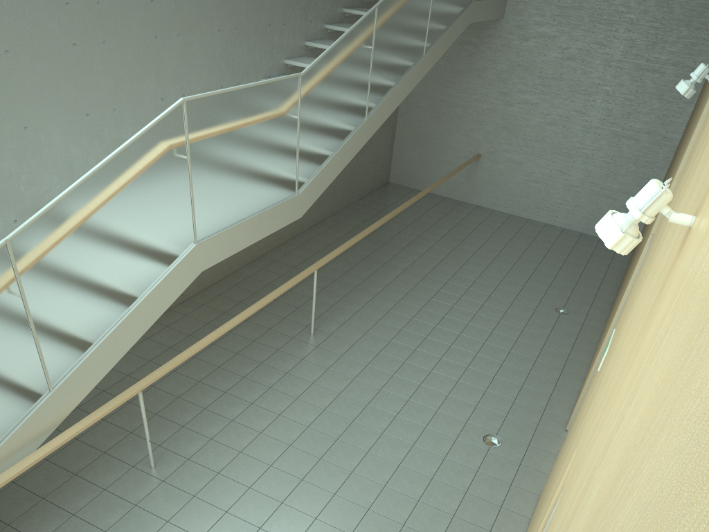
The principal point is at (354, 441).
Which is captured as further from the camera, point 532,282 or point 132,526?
point 532,282

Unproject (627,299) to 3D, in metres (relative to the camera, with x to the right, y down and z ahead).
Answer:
(1.73, -0.90, 3.72)

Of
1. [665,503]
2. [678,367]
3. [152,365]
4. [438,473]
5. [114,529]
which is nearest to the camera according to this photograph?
[665,503]

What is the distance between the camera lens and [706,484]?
18.3 inches

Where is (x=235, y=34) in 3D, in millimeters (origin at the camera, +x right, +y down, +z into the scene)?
(-1281, -4399, 6347)

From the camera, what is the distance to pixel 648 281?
7.62ft

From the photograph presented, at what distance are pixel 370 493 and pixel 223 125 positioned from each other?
311 centimetres

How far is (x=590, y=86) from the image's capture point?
915 cm

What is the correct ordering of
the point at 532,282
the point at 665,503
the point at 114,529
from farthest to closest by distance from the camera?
the point at 532,282 > the point at 114,529 > the point at 665,503

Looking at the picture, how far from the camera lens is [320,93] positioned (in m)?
5.44

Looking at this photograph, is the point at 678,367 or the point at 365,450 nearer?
the point at 678,367

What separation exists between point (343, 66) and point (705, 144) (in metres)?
4.36

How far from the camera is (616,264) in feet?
31.0

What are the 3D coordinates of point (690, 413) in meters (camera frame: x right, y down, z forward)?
(0.36, -0.03, 0.62)

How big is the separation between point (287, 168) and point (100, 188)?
2.21m

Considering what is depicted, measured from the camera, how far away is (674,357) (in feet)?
2.90

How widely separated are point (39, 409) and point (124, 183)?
1.57 metres

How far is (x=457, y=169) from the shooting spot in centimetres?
960

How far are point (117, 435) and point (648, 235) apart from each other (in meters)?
4.96

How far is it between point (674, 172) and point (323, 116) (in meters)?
3.17

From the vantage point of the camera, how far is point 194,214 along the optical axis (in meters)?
4.50

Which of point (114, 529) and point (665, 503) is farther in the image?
point (114, 529)

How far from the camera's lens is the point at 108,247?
388cm
